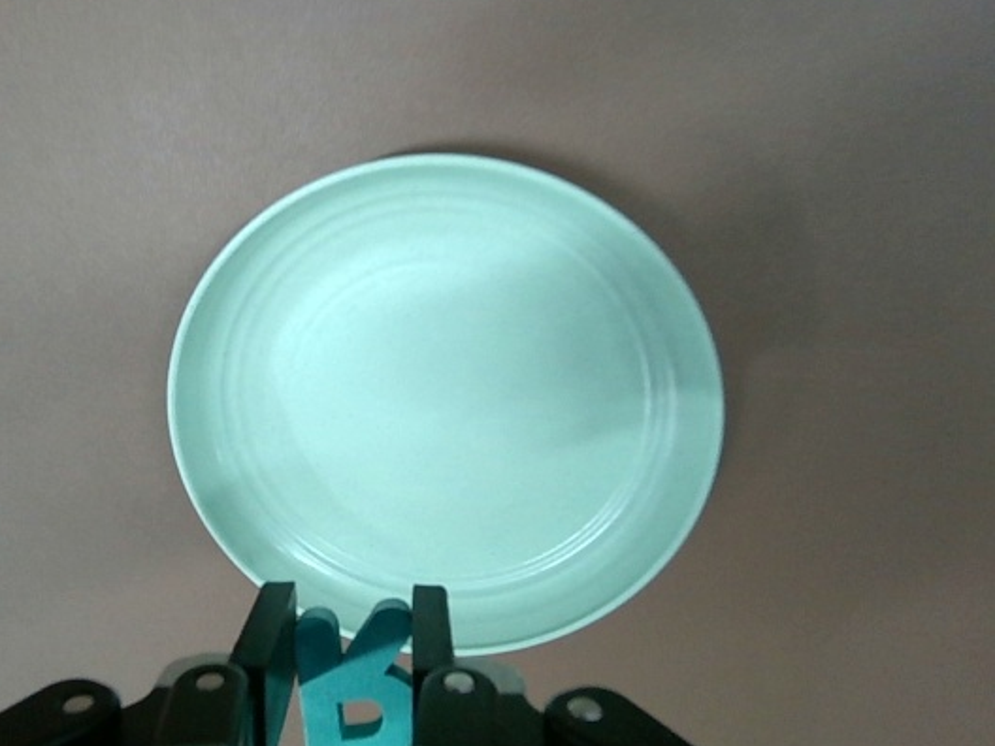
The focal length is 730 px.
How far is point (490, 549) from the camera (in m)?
0.303
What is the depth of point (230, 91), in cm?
25.4
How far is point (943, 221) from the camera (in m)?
0.244
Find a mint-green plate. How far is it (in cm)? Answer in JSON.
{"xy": [443, 373], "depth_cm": 27.9}
